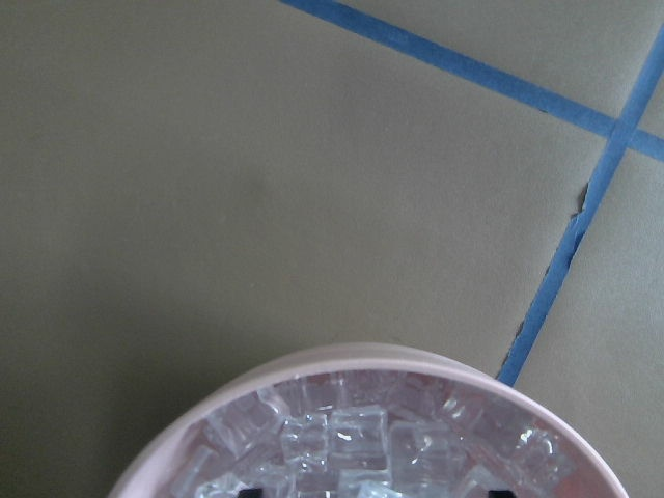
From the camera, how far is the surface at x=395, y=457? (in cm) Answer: 20cm
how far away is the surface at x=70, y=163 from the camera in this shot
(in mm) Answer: 242mm
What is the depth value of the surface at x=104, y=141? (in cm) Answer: 24cm
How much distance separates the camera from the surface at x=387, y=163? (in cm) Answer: 24cm
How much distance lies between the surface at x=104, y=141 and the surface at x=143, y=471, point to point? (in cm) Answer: 16cm
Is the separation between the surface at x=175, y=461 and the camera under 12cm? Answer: no
